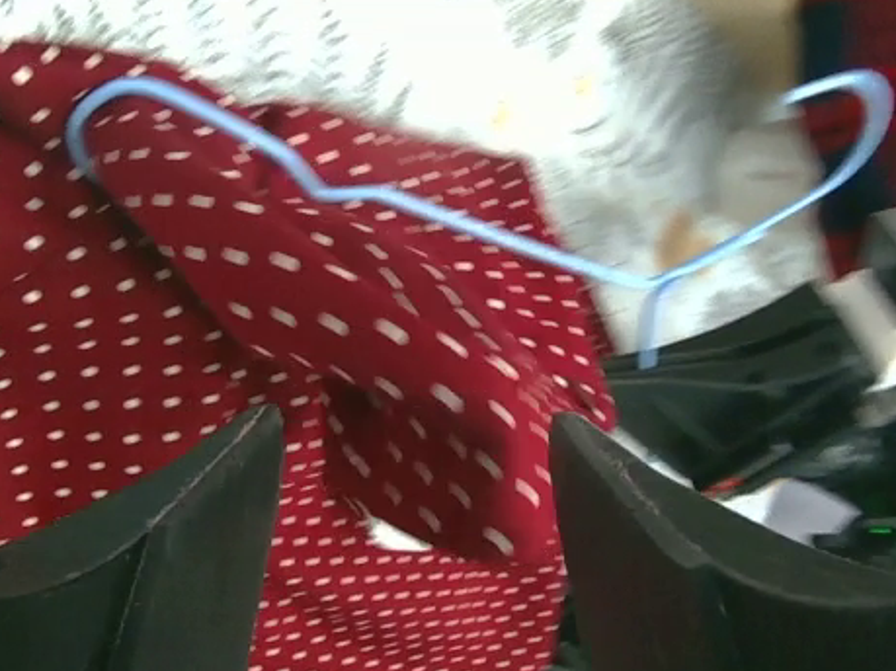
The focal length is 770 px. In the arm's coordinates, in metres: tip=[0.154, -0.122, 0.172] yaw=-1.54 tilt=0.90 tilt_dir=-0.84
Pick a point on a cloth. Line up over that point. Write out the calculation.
Cloth: at (34, 334)
Going straight down, the gripper lands at: (99, 276)
Gap right in the picture ≈ -0.023 m
Gap up in the picture ≈ -0.016 m
Picture right, in the arm's axes = (cos(yaw), sin(yaw)) = (cos(-1.54), sin(-1.54)) = (0.031, -1.000)
Picture up, in the arm's axes = (-sin(yaw), cos(yaw)) = (1.000, 0.031)
Move = gap right * picture right + gap up * picture up = -0.023 * (0.031, -1.000) + (-0.016) * (1.000, 0.031) = (-0.017, 0.023) m
Target = tip + move = (0.154, -0.122) + (-0.017, 0.023) = (0.137, -0.099) m
Distance to move = sqrt((-0.017)^2 + 0.023^2) = 0.029 m
Lined up before the move (within 0.02 m)? 0.029 >= 0.02, so no
